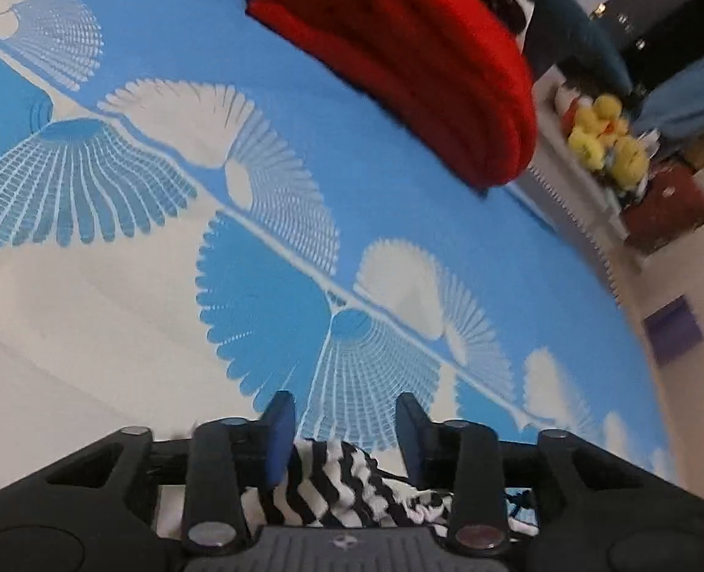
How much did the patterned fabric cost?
The photo can't show what the fabric cost.
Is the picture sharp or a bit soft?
The picture is a bit soft and grainy, especially in the background.
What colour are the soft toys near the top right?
The soft toys there are mostly yellow.
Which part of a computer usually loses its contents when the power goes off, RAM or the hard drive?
RAM
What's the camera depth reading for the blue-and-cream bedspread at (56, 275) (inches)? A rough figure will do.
9in
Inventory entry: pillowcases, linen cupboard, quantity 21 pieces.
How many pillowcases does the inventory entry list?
The entry lists 21 pillowcases.
